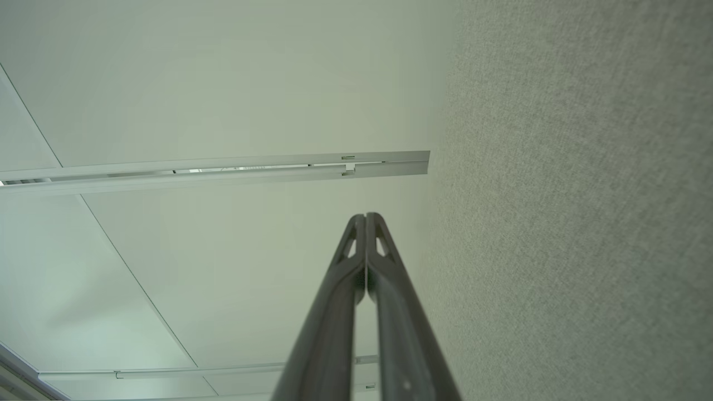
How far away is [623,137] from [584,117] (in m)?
0.024

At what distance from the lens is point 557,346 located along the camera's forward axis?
0.161 metres

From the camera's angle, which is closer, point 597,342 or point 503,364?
point 597,342

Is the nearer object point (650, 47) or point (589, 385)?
point (650, 47)

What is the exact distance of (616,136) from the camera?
0.118 m

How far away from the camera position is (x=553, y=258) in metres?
0.161

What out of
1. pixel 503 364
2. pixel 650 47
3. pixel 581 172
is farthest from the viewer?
pixel 503 364

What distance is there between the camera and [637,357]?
11.3cm

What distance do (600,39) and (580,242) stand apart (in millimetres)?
99

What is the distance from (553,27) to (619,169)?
8.9 cm

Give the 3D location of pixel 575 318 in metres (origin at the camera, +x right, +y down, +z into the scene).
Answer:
(0.121, 0.066, 0.147)

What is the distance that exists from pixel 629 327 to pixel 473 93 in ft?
0.692

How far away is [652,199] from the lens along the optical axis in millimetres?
104

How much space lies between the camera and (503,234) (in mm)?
212

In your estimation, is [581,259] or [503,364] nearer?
[581,259]

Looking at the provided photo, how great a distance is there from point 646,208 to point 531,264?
84mm

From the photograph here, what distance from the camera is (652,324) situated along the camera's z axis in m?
0.106

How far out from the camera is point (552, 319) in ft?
0.538

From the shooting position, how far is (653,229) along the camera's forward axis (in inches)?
4.12

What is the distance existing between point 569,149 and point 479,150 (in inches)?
4.11

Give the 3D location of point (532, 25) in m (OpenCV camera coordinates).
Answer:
(0.111, -0.108, 0.167)

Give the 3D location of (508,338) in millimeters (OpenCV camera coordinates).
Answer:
(120, 110, 213)

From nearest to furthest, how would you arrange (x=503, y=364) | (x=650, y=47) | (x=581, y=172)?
(x=650, y=47), (x=581, y=172), (x=503, y=364)
